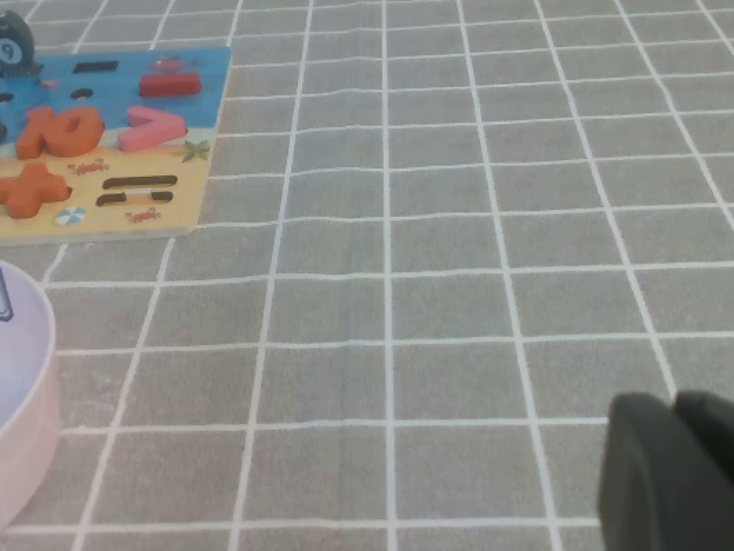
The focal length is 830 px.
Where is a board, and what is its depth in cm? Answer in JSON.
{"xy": [131, 187], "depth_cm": 40.0}
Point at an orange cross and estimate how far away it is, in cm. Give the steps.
Pixel: (37, 187)
Edges: (3, 203), (59, 175)
Span in the image = √((59 - 3)² + (203 - 175)²) = 63 px
Actual span ≈ 3.0 cm
Distance = focal length × actual span / span in the image = 830 × 3.0 / 63 = 39.5 cm
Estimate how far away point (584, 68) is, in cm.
45.7
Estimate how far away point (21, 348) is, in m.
0.300
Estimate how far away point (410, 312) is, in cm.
32.3
